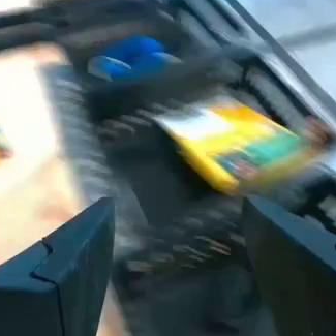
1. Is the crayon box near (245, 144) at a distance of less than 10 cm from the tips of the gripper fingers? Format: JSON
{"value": false}
